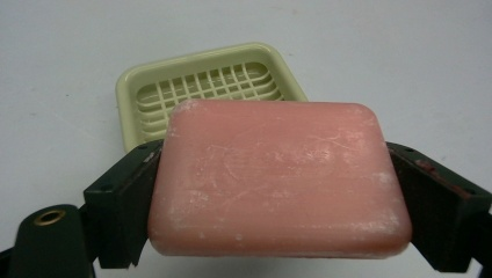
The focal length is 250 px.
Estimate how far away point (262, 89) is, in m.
0.196
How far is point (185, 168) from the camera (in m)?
0.073
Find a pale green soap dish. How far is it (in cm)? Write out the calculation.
Location: (144, 87)
Opposite edges: (119, 113), (286, 64)
Apparent size = √((286 - 119)² + (113 - 64)²) = 174 px
Physical size ≈ 12.1 cm
Distance from the camera = focal length × physical size / apparent size = 250 × 12.1 / 174 = 17.4 cm
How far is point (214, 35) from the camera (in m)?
0.249
